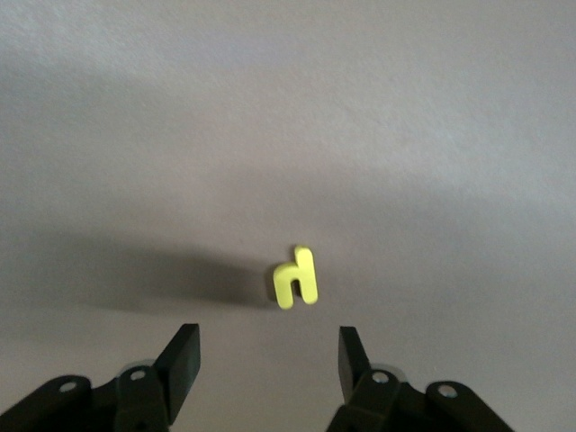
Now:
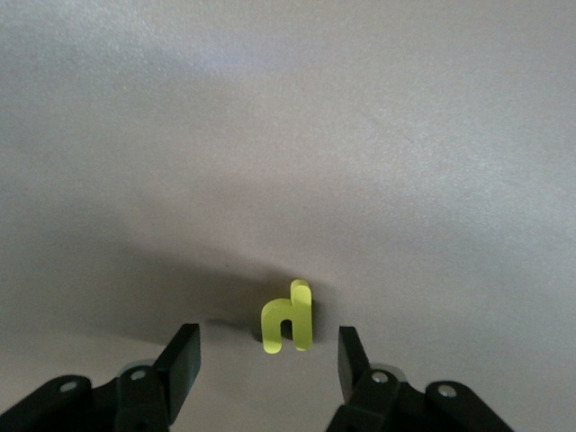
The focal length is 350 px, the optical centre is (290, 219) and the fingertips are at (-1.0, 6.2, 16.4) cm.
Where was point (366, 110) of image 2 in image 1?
[339, 100]
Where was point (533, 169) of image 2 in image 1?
[479, 134]
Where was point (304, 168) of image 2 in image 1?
[295, 154]
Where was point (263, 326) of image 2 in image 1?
[275, 285]
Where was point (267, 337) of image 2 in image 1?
[280, 295]
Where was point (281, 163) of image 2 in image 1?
[276, 151]
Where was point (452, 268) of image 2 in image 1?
[424, 222]
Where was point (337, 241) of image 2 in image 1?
[329, 211]
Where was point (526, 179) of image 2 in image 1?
[474, 143]
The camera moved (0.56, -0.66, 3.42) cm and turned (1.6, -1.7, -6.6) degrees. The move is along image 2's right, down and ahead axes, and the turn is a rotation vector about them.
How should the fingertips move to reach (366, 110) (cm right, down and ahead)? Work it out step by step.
Match in image 1: (339, 100)
Lens distortion: small
Without the rotation = (339, 100) rotated by (-1.6, 1.7, 6.6) degrees = (362, 117)
Shift in y = 117 - 110 = 7 px, too small to triangulate
Depth by eye ≈ 14.4 cm
Right of the camera = (x - centre x) × depth / focal length = (366 - 290) × 14.4 / 350 = 3.1 cm
Down from the camera = (y - centre y) × depth / focal length = (110 - 219) × 14.4 / 350 = -4.5 cm
From the fingertips = (right, down, depth) - fingertips = (3.1, -4.5, 14.4) - (-1.0, 6.2, 16.4) = (4.1, -10.7, -2.0) cm
Would closing now pinch that exact spot? no
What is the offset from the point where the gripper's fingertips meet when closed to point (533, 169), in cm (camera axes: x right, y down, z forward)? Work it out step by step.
Match in image 1: (479, 134)
Lens distortion: small
Without the rotation = (479, 134) rotated by (-1.6, 1.7, 6.6) degrees = (500, 166)
Shift in x = 500 - 533 = -33 px
Pixels from centre = 500 - 290 = 210 px
Depth = (focal length × move right - pixels from centre × move ahead) / shift = (350 × 0.56 - 210 × 3.42) / (-33) = (196 - 718.2) / (-33) = -522.2 / (-33) = 15.8 cm
Right of the camera = (x - centre x) × depth / focal length = (533 - 290) × 15.8 / 350 = 11.0 cm
Down from the camera = (y - centre y) × depth / focal length = (169 - 219) × 15.8 / 350 = -2.3 cm
From the fingertips = (right, down, depth) - fingertips = (11.0, -2.3, 15.8) - (-1.0, 6.2, 16.4) = (12.0, -8.5, -0.6) cm
Would closing now pinch that exact spot? no
